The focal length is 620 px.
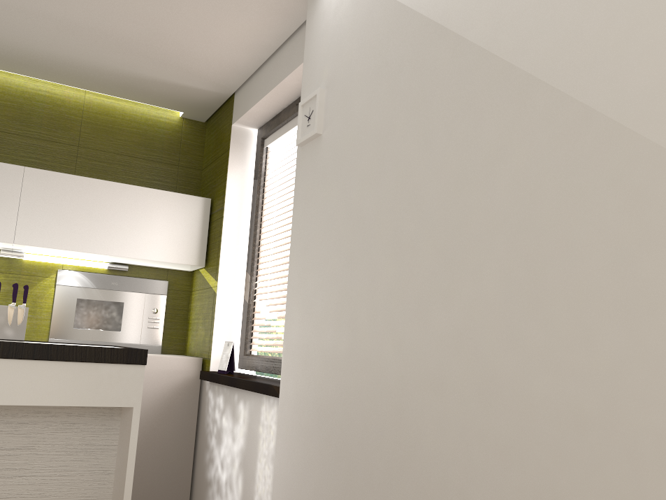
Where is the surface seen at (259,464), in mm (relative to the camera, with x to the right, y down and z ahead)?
(-322, 942, 2716)

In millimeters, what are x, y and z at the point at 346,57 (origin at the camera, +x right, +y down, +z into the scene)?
(50, -689, 2223)

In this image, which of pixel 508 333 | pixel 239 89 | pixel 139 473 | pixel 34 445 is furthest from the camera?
pixel 239 89

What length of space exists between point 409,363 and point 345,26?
1284 millimetres

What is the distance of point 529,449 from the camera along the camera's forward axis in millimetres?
1258

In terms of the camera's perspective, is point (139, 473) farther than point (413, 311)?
Yes

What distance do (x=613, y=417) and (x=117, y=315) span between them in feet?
10.8

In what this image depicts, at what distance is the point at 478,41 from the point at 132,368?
150cm

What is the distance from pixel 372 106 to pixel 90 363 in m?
1.26

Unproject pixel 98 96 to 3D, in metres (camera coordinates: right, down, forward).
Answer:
(-1.50, -0.98, 3.93)

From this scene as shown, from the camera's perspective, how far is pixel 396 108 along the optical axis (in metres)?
1.88

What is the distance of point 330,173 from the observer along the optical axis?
2215 millimetres

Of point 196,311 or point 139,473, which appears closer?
point 139,473

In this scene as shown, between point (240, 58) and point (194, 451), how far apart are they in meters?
2.21

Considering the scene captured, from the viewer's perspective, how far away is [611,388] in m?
1.11

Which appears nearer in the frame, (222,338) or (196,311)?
(222,338)

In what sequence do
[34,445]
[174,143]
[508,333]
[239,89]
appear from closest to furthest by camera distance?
[508,333]
[34,445]
[239,89]
[174,143]

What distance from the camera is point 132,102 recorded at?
403cm

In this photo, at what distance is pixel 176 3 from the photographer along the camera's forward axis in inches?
110

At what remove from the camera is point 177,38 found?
3.10 meters

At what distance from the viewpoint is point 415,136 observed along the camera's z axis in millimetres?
1768

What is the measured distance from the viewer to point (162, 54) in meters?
3.28

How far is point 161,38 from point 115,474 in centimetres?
208
